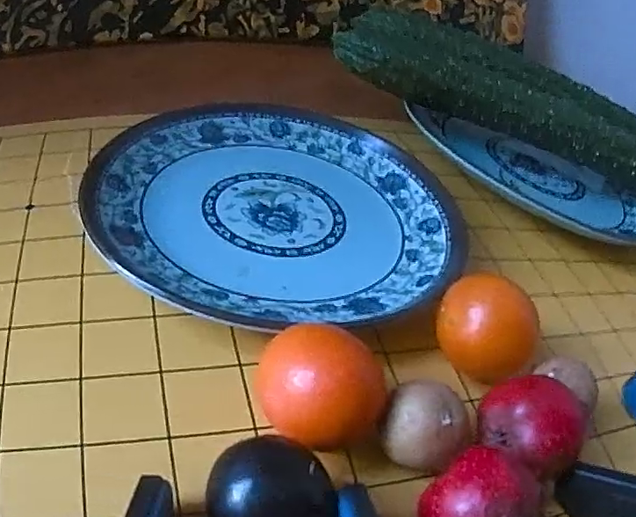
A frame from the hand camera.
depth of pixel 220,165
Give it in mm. 230 millimetres
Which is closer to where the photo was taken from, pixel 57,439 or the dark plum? The dark plum
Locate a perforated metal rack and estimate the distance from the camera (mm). The camera can't see the perforated metal rack from here.
